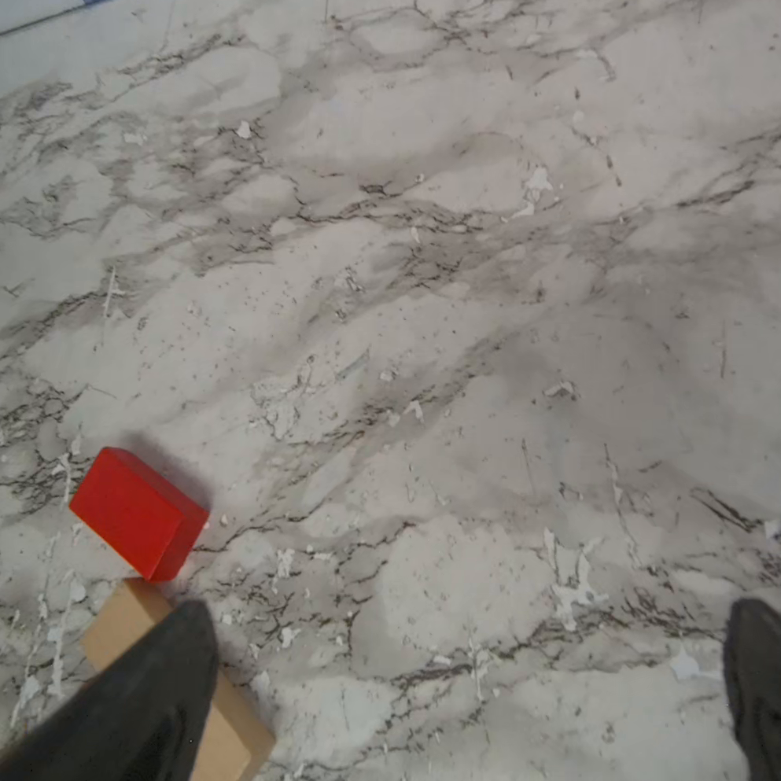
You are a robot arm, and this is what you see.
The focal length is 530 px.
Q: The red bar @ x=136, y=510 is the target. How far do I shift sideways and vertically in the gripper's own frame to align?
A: left 14.0 centimeters, down 8.0 centimeters
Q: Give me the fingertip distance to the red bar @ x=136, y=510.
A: 19.6 centimeters
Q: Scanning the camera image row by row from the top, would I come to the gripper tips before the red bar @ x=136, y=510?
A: no
